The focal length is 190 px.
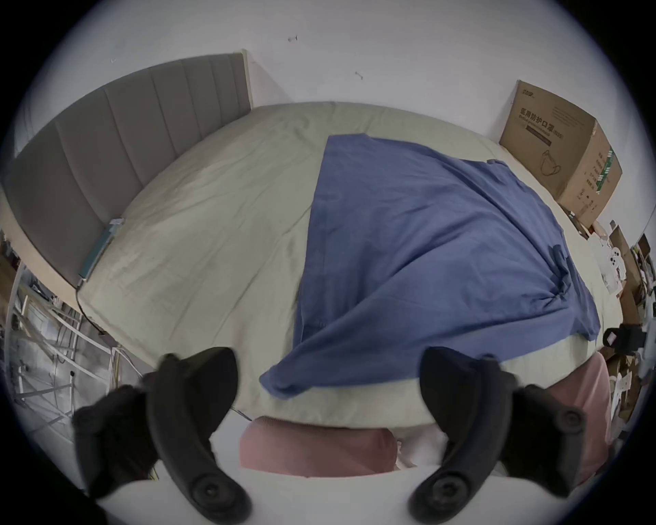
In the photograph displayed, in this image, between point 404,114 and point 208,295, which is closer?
point 208,295

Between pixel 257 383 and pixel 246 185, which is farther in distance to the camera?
pixel 246 185

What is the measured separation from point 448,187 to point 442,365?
344 millimetres

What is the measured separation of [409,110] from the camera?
774mm

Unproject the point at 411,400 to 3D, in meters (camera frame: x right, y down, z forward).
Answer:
(0.068, 0.113, 0.125)

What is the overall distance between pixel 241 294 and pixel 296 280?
0.187 ft

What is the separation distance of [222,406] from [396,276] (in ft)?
0.57

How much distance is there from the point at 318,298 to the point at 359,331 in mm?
47

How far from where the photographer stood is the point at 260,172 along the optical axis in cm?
31.7

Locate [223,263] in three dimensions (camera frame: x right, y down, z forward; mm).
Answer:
(-118, -1, 200)

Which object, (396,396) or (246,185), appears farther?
(246,185)

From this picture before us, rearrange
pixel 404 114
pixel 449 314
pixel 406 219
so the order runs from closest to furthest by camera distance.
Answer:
1. pixel 449 314
2. pixel 406 219
3. pixel 404 114

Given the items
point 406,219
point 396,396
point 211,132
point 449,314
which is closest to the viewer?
point 396,396

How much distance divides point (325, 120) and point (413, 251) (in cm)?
56.0

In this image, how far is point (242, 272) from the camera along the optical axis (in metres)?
0.19

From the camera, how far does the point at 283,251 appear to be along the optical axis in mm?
210

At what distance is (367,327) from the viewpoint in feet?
0.51

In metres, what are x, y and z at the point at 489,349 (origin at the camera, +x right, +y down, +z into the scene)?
(0.162, 0.086, 0.138)

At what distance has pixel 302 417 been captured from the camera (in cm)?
11.9

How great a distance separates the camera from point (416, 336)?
15.4 cm

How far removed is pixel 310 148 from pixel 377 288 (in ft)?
1.15

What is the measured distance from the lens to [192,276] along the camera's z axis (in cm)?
18.9

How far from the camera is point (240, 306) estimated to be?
172mm
